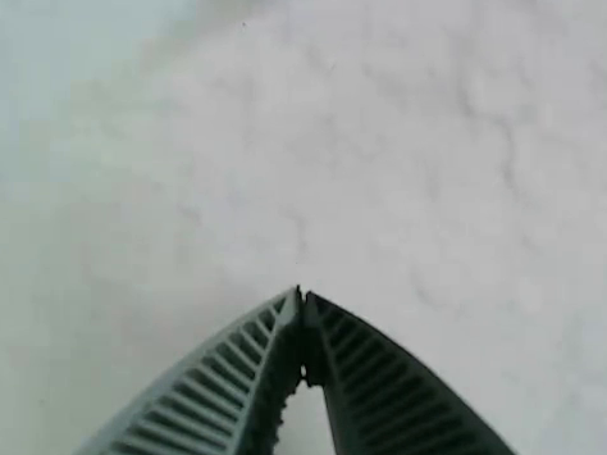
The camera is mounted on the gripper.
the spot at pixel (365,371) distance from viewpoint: 10.5 centimeters.
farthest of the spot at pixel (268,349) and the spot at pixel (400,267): The spot at pixel (400,267).
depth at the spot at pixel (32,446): 17.4 centimeters.
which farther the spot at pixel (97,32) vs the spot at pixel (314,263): The spot at pixel (97,32).
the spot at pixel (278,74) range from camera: 18.3 centimeters.
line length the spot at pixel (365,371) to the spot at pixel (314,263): 6.0 centimeters.
